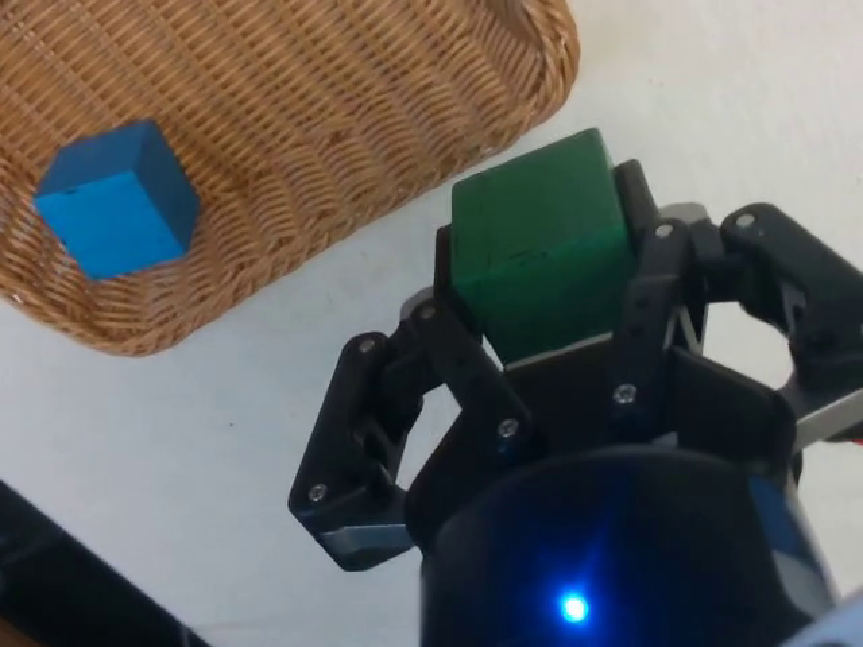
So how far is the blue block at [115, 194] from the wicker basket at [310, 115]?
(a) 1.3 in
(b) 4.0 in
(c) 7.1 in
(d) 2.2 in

(b)

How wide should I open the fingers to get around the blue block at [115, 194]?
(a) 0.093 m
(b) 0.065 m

(b)

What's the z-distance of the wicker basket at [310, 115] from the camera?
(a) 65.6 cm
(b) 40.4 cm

(b)

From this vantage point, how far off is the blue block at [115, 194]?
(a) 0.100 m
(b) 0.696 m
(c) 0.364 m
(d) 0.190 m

(c)

